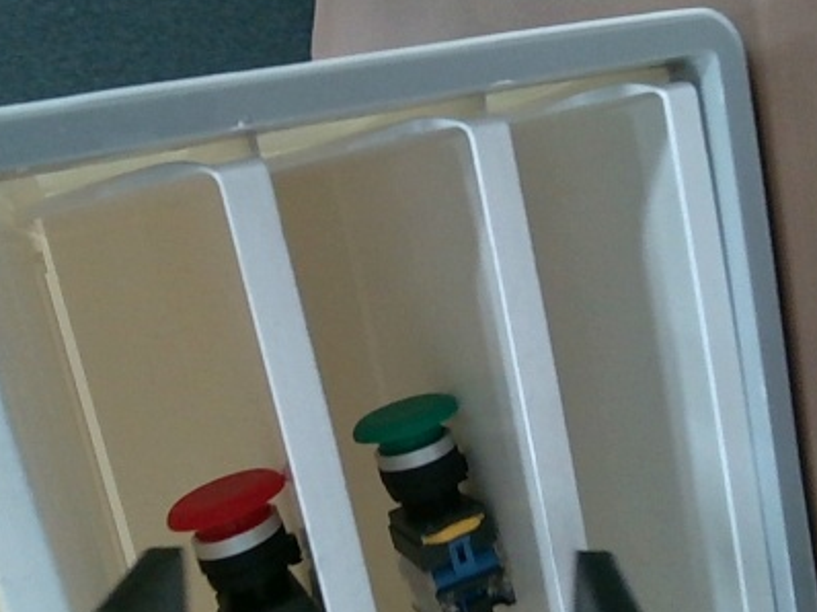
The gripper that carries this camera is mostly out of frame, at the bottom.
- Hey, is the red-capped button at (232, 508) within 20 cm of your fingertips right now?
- Yes
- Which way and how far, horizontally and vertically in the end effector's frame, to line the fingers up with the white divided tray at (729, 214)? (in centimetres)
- Right: 10.2 cm, up: 8.2 cm
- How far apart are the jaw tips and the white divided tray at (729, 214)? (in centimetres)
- 15.7 cm
